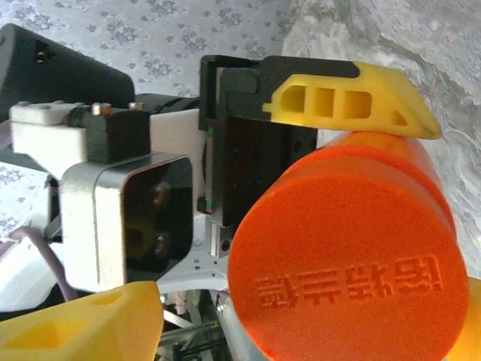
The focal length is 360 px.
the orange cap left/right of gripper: right
